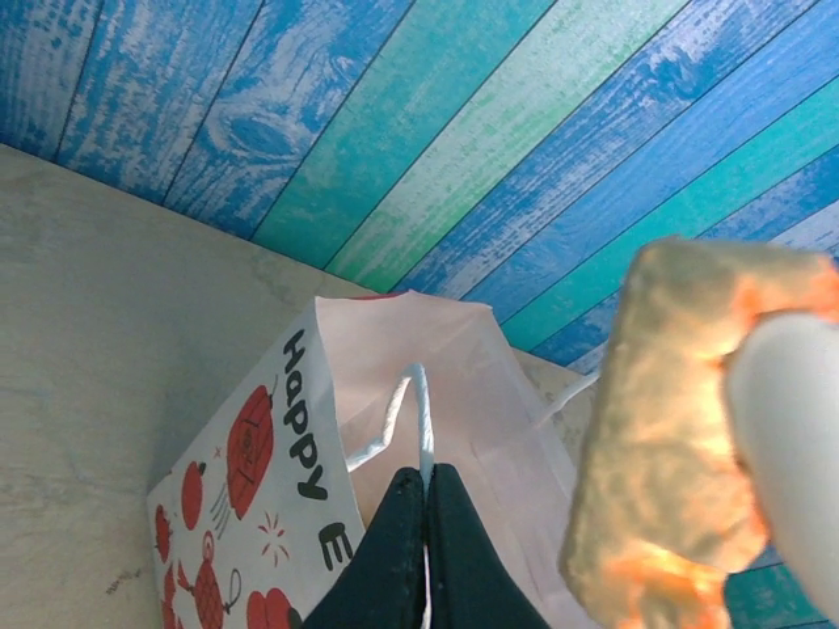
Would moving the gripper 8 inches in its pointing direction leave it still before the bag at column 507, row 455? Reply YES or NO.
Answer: NO
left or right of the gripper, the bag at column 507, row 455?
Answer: Right
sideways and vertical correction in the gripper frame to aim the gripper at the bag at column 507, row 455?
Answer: Right 1.7 inches, then down 4.6 inches
